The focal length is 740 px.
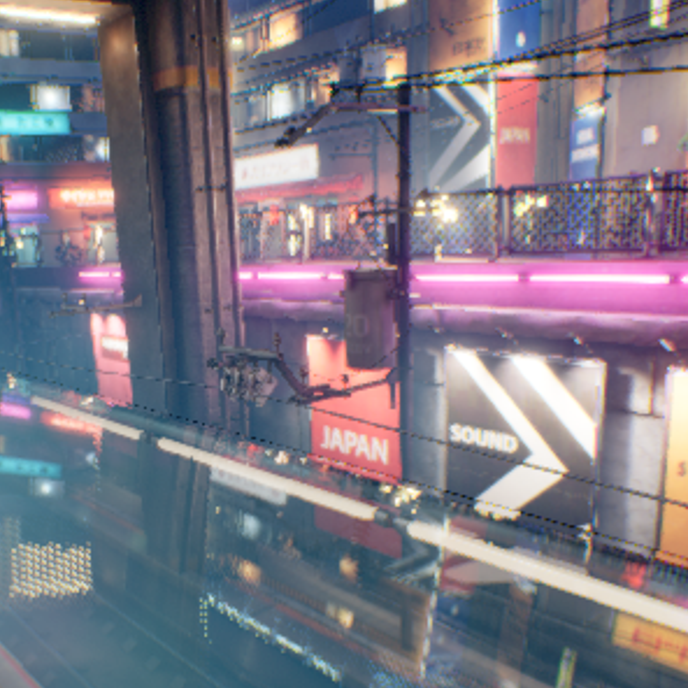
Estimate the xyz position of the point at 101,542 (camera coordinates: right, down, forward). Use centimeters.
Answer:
(-693, 570, 1990)

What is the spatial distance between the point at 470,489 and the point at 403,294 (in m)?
3.66

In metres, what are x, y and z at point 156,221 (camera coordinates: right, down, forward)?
(-4.12, -2.60, 15.94)

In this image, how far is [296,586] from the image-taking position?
16.5m

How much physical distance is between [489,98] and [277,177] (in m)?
11.8

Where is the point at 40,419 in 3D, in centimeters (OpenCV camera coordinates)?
(-1234, 308, 2833)

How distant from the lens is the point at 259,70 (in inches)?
1444

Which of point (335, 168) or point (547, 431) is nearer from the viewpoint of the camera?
point (547, 431)

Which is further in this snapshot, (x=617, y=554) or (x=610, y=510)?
(x=610, y=510)

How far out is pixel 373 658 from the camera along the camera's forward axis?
13807mm

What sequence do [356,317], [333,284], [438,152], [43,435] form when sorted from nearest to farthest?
[356,317], [333,284], [43,435], [438,152]

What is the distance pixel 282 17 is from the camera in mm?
36631

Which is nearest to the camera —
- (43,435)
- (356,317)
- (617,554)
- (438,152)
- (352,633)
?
(617,554)

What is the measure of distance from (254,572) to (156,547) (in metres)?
2.60

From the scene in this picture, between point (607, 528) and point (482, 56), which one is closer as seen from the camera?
point (607, 528)

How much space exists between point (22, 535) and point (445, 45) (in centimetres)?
2293

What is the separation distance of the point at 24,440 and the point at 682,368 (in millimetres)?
23445

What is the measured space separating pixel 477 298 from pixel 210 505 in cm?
740

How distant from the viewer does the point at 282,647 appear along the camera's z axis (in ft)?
47.8

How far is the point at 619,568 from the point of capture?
3.13 meters

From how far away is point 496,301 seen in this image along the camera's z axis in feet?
46.1

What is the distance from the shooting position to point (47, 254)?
151 ft

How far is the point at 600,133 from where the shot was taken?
23916mm
